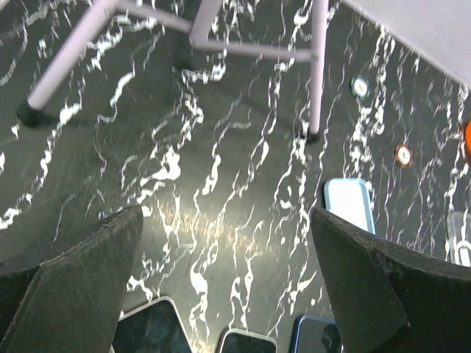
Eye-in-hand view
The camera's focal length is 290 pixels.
From which side should air be blown at the blue-edged phone @ 316,334 to move it away from the photo's middle, left or right?
left

From the camera's view, which side of the gripper is the blue-edged phone @ 316,334 not on, left or right?
left

If I flick the light blue case @ 347,195 sideways toward whichever left-or-right border of the image is farthest, does it go right or left?
left

Cropping away the half of the image with the part of the light blue case @ 347,195, which half would be kept, right or left?
left

